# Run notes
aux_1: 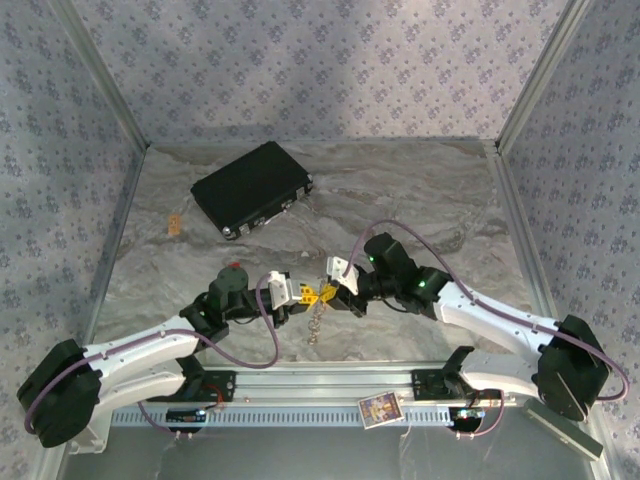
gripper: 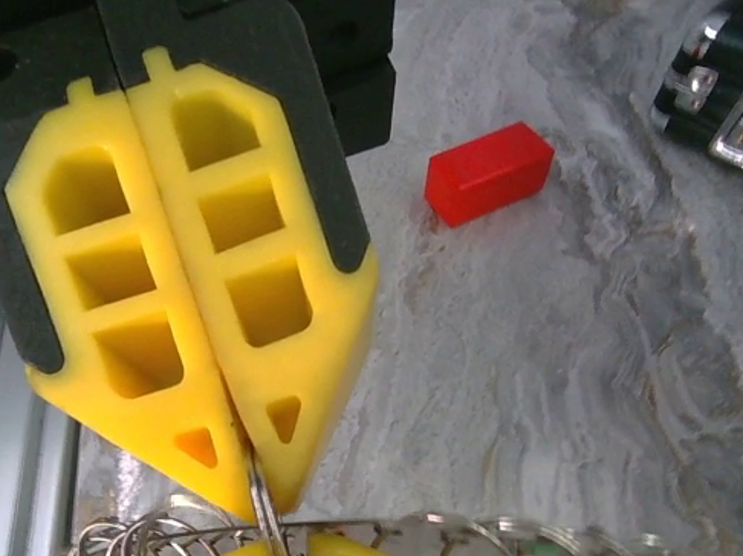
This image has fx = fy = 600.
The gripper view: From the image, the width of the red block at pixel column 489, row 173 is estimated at 1.5 inches.
